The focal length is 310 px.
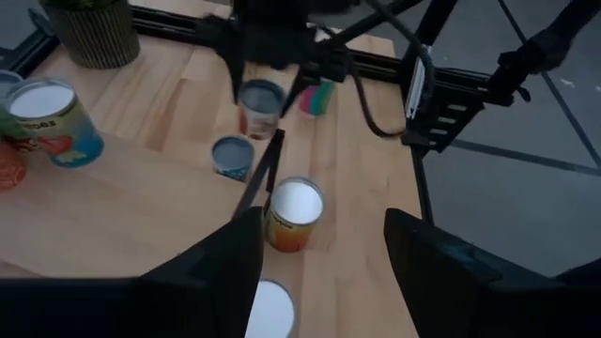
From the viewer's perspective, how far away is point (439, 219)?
1.566m

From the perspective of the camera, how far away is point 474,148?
1922mm

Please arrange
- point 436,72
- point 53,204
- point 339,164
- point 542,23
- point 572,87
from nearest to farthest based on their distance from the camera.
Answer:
point 53,204, point 339,164, point 436,72, point 572,87, point 542,23

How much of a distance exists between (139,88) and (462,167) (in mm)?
1775

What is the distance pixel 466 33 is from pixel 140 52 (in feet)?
10.210

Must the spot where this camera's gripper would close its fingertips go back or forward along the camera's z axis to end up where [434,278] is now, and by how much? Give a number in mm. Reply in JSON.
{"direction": "back", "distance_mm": 34}

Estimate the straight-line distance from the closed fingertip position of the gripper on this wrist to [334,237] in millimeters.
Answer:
371

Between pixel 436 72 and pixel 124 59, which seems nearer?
pixel 124 59

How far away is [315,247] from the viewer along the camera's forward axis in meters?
0.455

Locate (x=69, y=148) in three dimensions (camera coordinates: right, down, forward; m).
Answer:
(-0.299, -0.030, 0.386)

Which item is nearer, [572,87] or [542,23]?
[572,87]

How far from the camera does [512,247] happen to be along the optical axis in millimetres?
1543

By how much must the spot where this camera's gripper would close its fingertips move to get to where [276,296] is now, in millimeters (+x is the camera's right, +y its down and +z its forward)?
(-37, 110, 206)

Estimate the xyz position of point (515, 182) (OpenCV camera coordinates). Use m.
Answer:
(1.279, 0.063, 1.815)

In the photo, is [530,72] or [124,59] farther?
[530,72]

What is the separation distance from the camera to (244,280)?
7.9cm

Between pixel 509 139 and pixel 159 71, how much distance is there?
87.30 inches

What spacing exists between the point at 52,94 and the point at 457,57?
2.880m

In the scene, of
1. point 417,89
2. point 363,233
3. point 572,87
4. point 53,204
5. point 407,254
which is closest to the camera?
point 407,254

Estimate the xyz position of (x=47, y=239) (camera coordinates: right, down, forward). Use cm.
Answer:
(-29.9, 7.9, 35.2)

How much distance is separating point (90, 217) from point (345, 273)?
34.4cm

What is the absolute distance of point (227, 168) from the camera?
446 mm

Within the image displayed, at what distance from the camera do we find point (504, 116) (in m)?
2.182

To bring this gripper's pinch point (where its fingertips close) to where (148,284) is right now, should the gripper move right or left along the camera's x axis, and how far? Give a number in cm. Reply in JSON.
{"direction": "left", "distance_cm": 3.0}

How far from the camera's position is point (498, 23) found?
3.128 metres

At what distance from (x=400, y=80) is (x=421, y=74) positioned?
0.075 meters

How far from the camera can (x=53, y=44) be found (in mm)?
587
